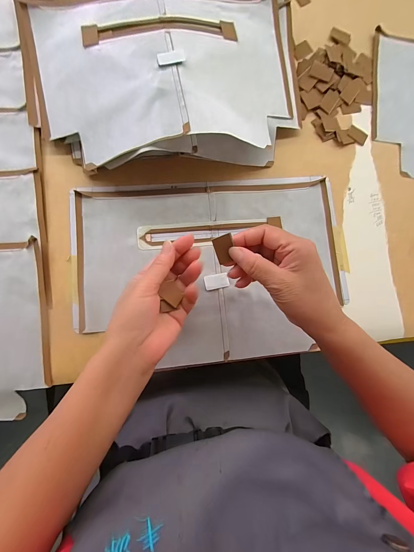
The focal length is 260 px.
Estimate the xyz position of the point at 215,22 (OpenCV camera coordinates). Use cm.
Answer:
(1.2, -34.4, 34.9)

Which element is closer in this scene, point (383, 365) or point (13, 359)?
point (383, 365)

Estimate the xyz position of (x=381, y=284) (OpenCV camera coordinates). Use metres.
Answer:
(0.258, 0.013, 0.380)

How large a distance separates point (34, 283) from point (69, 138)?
0.634 feet

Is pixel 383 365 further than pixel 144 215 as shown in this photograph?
No

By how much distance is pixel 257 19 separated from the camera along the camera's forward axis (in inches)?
14.54

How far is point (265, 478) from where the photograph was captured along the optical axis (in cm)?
20.2

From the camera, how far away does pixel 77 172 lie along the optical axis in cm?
34.8

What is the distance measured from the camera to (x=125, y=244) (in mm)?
344

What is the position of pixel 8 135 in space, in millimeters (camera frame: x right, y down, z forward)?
(-260, -184, 337)

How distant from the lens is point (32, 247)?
1.070ft

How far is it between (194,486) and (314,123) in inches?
18.38

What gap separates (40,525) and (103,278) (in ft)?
0.766

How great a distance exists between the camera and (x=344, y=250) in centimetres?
37.3

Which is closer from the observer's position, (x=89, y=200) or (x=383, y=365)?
(x=383, y=365)

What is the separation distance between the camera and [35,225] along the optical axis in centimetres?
33.4

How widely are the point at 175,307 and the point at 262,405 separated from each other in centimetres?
18.4

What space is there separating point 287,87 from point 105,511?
1.701 ft

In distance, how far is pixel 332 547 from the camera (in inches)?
6.08

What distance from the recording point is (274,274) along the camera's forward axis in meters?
0.249

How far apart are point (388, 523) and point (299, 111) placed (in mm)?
459
